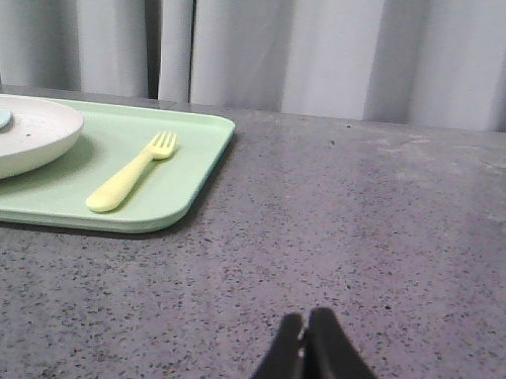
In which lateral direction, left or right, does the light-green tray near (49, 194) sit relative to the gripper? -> To reach the light-green tray, the hand has to go left.
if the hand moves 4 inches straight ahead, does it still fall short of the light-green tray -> Yes.
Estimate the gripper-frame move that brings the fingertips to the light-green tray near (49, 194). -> The TCP reaches the light-green tray near (49, 194) after a tool-frame translation of 7.5 inches left, 1.8 inches down and 9.7 inches forward.
